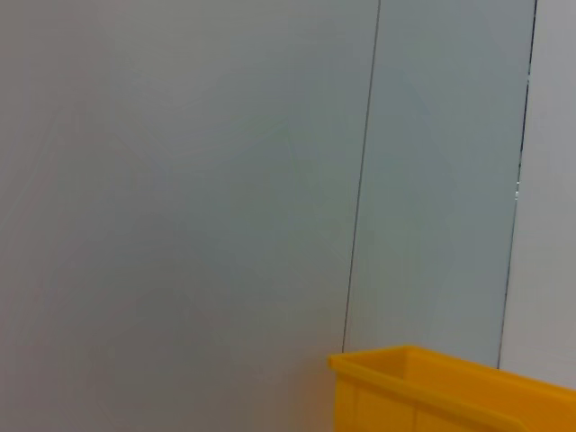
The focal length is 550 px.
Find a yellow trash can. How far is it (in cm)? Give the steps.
Pixel: (402, 389)
Edge pixels: (337, 389), (566, 389)
Size in pixels = 566 - 337 = 229 px
Real size ≈ 20.5 cm
Depth = focal length × real size / size in pixels = 550 × 20.5 / 229 = 49.2 cm
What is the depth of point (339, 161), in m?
0.58
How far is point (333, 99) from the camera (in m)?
0.57
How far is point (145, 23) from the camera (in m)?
0.42
